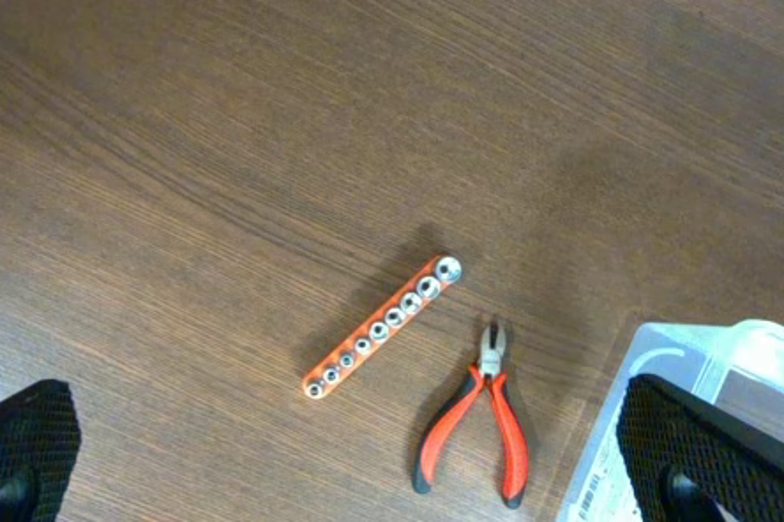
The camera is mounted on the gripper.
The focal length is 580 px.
How far forward must the end effector still travel before its fingertips come level with the pliers? Something like 20.3 cm.
What lateral offset do the fingertips have to make up to be aligned with the pliers? 8.3 cm to the right, approximately.
fingertips to the orange bit holder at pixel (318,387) under 12 cm? (yes/no) no
